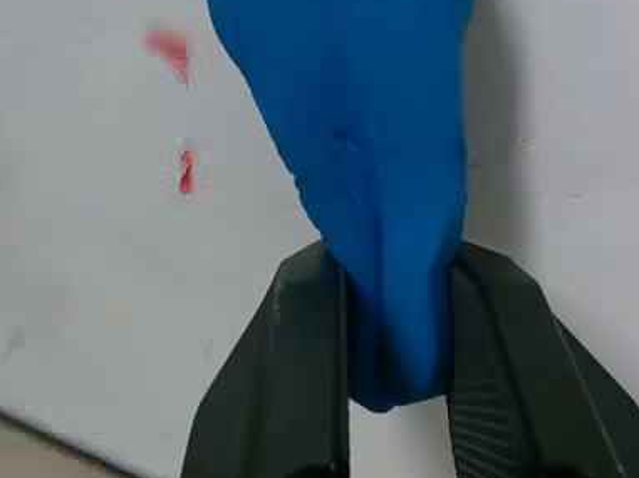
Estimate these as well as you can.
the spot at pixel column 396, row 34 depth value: 0.08 m.
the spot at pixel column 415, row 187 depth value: 0.09 m.
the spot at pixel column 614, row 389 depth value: 0.07 m.
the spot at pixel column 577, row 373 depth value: 0.07 m.
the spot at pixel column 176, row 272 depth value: 0.13 m.
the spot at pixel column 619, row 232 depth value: 0.10 m.
